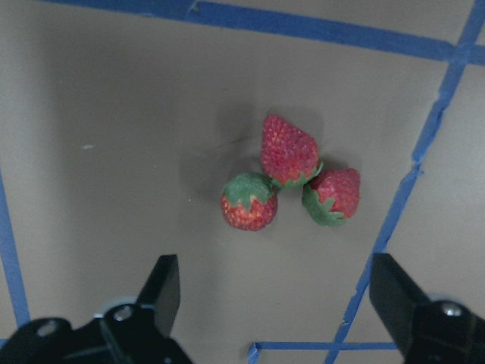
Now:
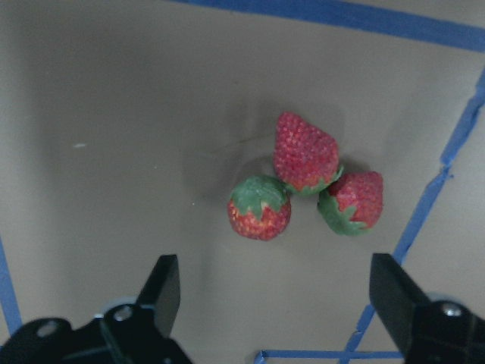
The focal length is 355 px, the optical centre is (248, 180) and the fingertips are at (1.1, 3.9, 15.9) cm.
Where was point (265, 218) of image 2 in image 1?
[254, 209]
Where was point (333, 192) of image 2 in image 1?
[314, 187]
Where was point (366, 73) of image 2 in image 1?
[341, 81]
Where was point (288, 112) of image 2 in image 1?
[272, 115]
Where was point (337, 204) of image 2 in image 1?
[318, 196]
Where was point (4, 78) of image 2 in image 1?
[23, 86]
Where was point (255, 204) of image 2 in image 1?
[245, 197]
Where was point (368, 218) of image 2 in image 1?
[346, 209]
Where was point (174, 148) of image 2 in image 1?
[172, 149]
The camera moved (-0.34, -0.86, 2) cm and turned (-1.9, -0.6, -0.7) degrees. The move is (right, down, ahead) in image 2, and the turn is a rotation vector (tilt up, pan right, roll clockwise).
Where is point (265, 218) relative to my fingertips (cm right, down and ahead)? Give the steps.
In image 1: (254, 209)
Lens distortion: small
With the camera's turn undone = (254, 209) rotated by (1.9, 0.6, 0.7) degrees = (257, 197)
Shift in y = 197 - 218 = -21 px
Pixels from centre = 197 - 180 = 17 px
Depth = (focal length · move down - pixels from centre · move ahead) / shift = (355 · (-0.86) - 17 · 2) / (-21) = (-305.3 - 34) / (-21) = -339.3 / (-21) = 16.2 cm
Right of the camera = (x - centre x) · depth / focal length = (265 - 248) · 16.2 / 355 = 0.8 cm
Down from the camera = (y - centre y) · depth / focal length = (218 - 180) · 16.2 / 355 = 1.7 cm
Offset = (right, down, depth) - fingertips = (0.8, 1.7, 16.2) - (1.1, 3.9, 15.9) = (-0.3, -2.2, 0.3) cm
Between the fingers? no
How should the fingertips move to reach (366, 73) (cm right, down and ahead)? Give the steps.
In image 1: (341, 81)
Lens distortion: small
With the camera's turn undone = (341, 81) rotated by (1.9, 0.6, 0.7) degrees = (347, 69)
Shift in x = 347 - 366 = -19 px
Pixels from centre = 347 - 248 = 99 px
Depth = (focal length · move right - pixels from centre · move ahead) / shift = (355 · (-0.34) - 99 · 2) / (-19) = (-120.7 - 198) / (-19) = -318.7 / (-19) = 16.8 cm
Right of the camera = (x - centre x) · depth / focal length = (366 - 248) · 16.8 / 355 = 5.6 cm
Down from the camera = (y - centre y) · depth / focal length = (73 - 180) · 16.8 / 355 = -5.1 cm
Offset = (right, down, depth) - fingertips = (5.6, -5.1, 16.8) - (1.1, 3.9, 15.9) = (4.5, -9.0, 0.9) cm
Between the fingers? no
